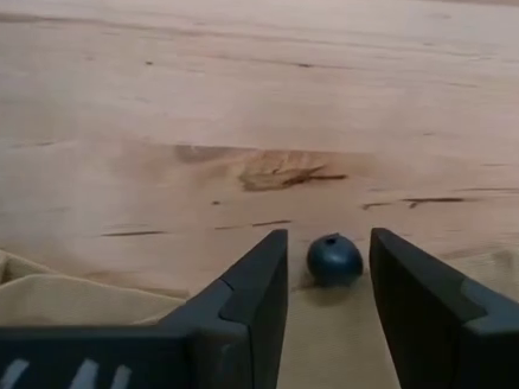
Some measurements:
Query: I'm curious how wide the small dark berry is. Measure in cm. Reply in plain English.
Result: From the image, the width of the small dark berry is estimated at 1.5 cm.
